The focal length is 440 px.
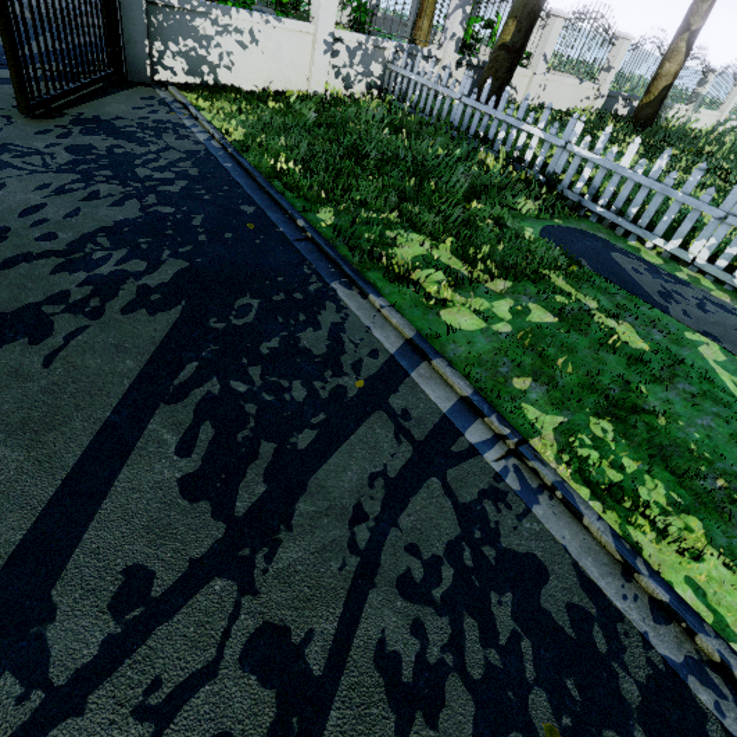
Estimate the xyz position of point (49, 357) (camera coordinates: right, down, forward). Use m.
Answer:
(-1.81, -0.07, 2.52)

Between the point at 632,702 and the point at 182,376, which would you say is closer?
the point at 632,702

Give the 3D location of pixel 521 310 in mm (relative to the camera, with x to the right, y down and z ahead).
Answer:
(1396, -543, 4028)

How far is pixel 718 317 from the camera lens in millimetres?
4675

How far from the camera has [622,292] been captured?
4707 millimetres

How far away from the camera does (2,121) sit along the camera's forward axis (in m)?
4.71

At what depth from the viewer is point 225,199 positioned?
14.8 ft

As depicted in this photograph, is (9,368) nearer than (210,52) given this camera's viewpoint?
Yes

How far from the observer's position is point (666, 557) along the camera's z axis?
8.10ft

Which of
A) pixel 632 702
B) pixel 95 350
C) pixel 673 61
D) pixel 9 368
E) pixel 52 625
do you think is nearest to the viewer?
pixel 52 625

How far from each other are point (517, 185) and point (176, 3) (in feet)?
19.9

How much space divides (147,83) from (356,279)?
20.5 ft

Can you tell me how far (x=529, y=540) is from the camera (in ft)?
7.78

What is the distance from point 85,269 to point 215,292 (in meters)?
0.91

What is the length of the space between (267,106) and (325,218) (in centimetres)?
443

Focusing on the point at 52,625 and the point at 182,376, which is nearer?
the point at 52,625

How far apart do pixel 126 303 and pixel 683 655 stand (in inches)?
144

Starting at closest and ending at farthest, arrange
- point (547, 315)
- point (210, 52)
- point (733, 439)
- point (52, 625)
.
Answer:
point (52, 625) → point (733, 439) → point (547, 315) → point (210, 52)

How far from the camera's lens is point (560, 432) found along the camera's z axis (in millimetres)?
2996

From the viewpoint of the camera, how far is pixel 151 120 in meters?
5.79

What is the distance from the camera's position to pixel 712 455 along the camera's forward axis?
121 inches

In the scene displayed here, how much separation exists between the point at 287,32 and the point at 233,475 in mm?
8698

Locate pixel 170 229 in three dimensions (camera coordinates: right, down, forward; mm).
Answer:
(-1736, -1221, 3815)
